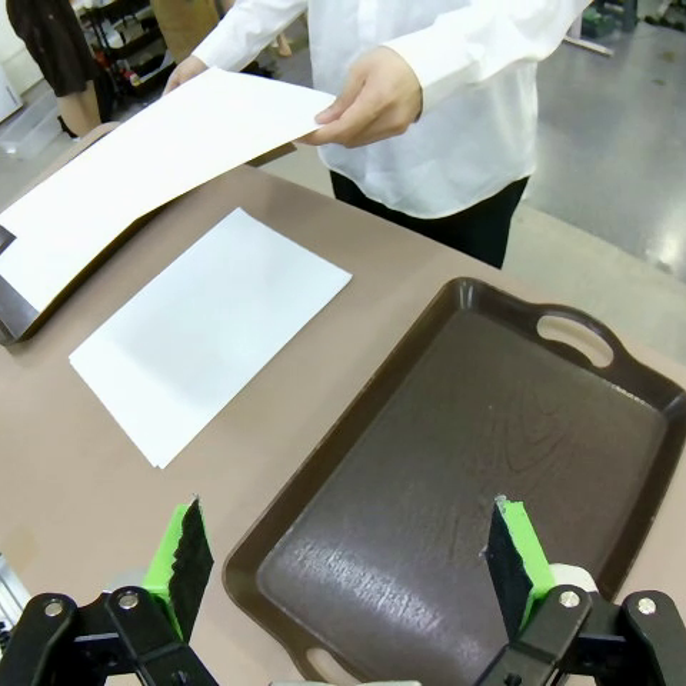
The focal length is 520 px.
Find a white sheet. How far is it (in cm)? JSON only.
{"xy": [176, 353], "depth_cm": 58.8}
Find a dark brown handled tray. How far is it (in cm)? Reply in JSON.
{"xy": [360, 568], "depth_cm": 42.5}
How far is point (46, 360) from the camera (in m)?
0.631
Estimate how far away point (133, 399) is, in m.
0.570
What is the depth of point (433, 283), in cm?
55.4
